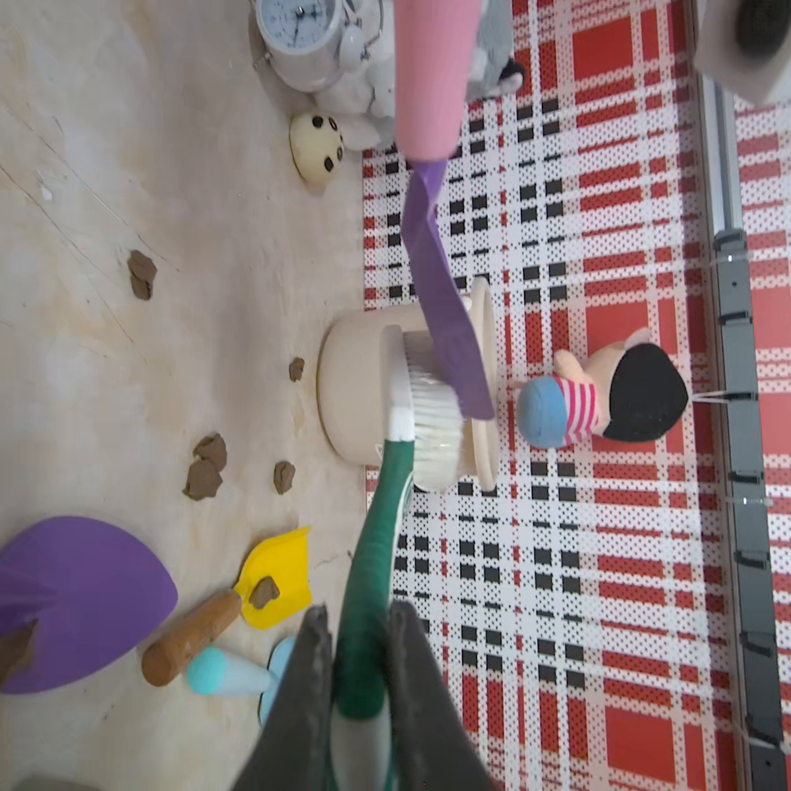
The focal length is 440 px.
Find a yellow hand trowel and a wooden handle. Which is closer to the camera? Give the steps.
Yellow hand trowel: pixel (270, 594), depth ≈ 37.5 cm
Wooden handle: pixel (165, 660), depth ≈ 24.6 cm
Compare the depths: 24.6 < 37.5
Closer to the camera: wooden handle
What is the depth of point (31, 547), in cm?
20.5
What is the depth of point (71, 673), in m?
0.21
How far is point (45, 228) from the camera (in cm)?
22.1
